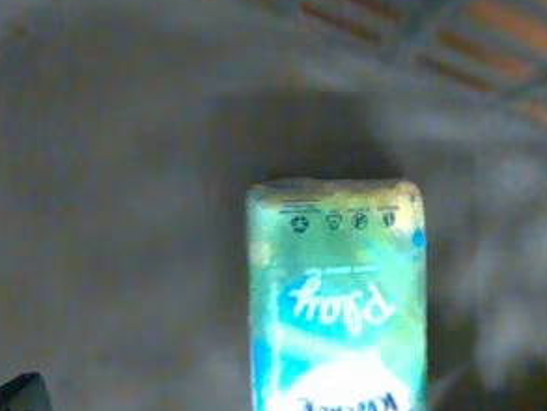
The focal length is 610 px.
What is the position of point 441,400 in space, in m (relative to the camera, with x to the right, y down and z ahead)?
(0.064, 0.074, 0.226)

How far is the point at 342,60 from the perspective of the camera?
0.219 m

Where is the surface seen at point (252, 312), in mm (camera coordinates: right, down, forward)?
(-6, 35, 202)

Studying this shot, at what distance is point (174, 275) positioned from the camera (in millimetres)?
228

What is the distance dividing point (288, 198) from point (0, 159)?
0.352 feet

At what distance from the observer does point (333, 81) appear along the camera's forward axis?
8.70 inches

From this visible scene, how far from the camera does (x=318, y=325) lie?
0.197 metres

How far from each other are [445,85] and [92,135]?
12.8cm

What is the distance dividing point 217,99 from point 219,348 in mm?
92

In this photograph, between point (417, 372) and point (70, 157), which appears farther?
point (70, 157)

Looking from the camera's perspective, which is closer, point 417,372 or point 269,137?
point 417,372

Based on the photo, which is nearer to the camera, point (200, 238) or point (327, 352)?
point (327, 352)

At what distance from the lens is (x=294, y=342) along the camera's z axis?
0.647 ft

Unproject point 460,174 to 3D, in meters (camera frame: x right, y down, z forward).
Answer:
(0.070, -0.011, 0.221)

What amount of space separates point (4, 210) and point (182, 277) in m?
0.068

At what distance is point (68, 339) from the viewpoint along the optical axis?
0.754 feet

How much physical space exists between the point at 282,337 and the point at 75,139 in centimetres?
10.4

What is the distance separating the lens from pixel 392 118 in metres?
0.221

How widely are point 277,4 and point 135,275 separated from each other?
10.9 cm

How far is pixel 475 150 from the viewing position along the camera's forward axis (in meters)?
0.219

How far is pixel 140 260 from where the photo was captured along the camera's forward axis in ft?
0.747
